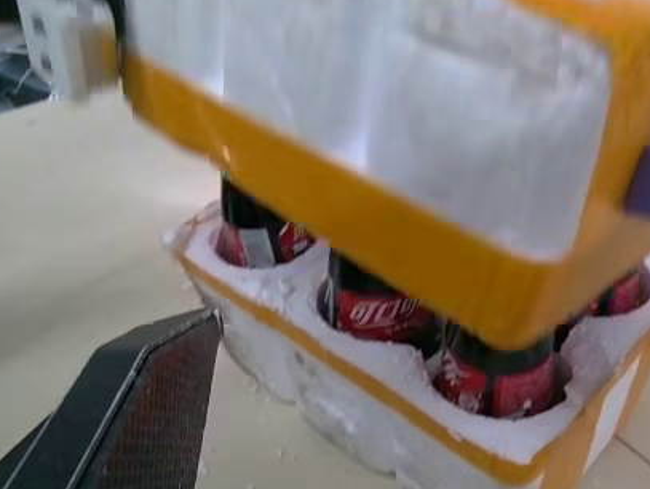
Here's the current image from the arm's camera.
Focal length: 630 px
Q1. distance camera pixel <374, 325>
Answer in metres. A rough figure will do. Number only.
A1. 0.27

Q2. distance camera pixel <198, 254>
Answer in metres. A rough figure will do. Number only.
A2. 0.35

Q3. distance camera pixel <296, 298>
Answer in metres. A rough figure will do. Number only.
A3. 0.31

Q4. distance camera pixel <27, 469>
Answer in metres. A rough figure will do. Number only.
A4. 0.06

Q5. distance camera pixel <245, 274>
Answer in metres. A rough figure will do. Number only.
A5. 0.33

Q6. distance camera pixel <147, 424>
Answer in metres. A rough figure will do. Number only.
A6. 0.07

